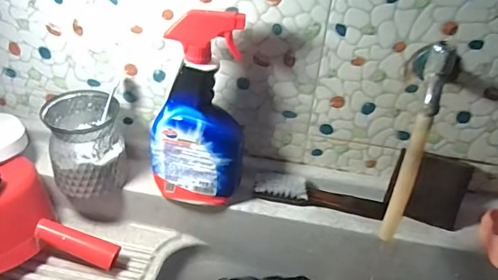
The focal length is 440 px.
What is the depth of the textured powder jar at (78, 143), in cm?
63.0
